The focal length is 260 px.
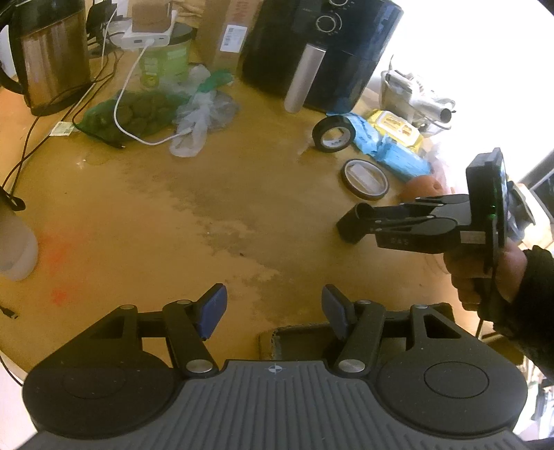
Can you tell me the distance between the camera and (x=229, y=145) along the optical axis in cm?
38.3

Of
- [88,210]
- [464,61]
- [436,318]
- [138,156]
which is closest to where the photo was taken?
[436,318]

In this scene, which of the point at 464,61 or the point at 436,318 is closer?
the point at 436,318

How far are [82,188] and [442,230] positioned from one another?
1.408 feet

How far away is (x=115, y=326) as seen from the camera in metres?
0.07

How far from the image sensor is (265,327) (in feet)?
0.90

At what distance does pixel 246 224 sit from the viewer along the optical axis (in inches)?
12.88

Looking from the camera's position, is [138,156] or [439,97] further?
[439,97]

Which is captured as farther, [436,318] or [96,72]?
[96,72]

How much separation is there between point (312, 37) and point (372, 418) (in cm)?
47.5

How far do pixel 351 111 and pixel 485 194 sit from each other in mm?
442

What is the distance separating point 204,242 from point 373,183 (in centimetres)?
30.0

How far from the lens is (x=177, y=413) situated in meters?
0.04

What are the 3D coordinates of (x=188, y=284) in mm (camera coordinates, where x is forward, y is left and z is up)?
(271, 96, -59)

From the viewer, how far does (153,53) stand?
326mm

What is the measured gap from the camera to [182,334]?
0.07 metres

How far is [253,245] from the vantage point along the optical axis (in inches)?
12.43

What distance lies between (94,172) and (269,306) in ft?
1.00

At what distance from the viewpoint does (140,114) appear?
317mm

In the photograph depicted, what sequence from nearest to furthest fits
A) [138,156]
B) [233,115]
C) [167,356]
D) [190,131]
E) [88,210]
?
[167,356] → [88,210] → [138,156] → [190,131] → [233,115]

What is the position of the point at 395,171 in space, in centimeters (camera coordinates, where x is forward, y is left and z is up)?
(46.1, -23.9, 11.7)

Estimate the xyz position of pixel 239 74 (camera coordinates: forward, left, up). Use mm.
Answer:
(491, 78, 348)

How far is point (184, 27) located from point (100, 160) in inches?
11.35
